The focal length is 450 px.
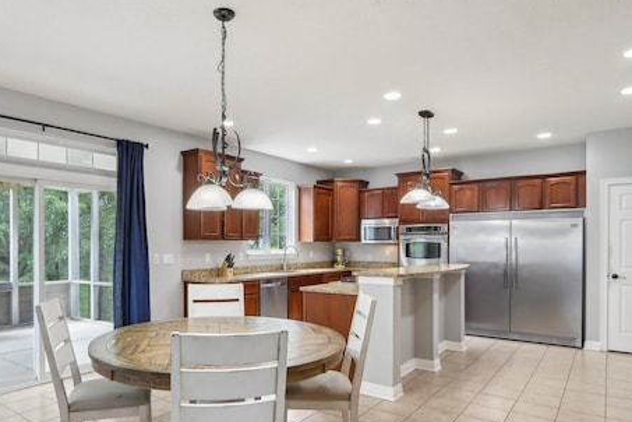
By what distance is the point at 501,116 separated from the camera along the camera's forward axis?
16.1 ft

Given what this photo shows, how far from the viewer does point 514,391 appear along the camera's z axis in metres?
3.97

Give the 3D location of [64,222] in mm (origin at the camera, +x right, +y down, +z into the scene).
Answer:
(-2453, 116, 4238)

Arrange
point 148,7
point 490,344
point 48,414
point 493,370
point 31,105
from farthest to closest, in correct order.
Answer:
point 490,344 > point 493,370 > point 31,105 > point 48,414 > point 148,7

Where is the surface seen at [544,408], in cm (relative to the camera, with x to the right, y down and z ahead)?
(176, 153, 358)

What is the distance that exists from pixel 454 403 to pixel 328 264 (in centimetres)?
459

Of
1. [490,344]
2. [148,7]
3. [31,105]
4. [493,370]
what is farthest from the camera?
[490,344]

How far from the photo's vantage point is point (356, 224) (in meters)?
7.72

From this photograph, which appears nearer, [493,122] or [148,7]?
[148,7]

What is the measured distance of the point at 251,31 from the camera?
2833 mm

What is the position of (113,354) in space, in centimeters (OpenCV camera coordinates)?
(-99, 70, 212)

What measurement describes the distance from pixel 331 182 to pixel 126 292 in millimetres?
4286

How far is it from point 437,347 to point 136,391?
3.14 m

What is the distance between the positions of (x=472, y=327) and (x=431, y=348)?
205cm

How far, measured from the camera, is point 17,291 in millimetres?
3868

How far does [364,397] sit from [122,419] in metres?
1.92

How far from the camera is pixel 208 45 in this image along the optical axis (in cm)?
301

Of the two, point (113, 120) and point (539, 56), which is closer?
point (539, 56)

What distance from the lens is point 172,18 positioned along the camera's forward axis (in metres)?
2.65

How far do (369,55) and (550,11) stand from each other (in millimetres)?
1087

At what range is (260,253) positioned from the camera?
6.58 meters

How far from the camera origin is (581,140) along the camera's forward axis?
20.0 ft

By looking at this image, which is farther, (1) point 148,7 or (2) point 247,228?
(2) point 247,228
